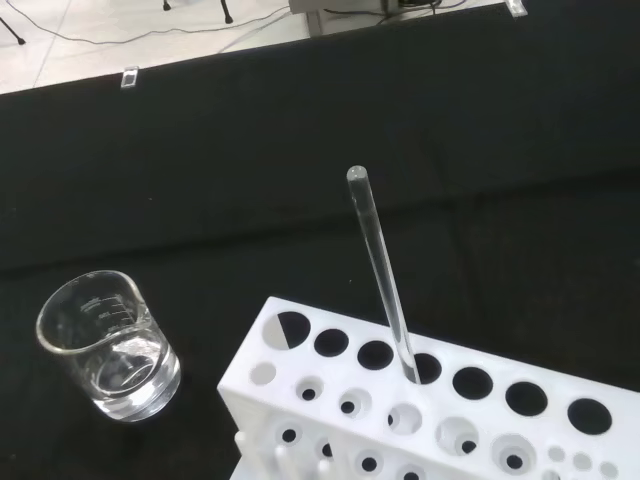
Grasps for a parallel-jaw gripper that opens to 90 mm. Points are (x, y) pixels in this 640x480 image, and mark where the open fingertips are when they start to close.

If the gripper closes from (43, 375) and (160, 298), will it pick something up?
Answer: Yes

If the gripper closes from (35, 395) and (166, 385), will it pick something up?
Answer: No

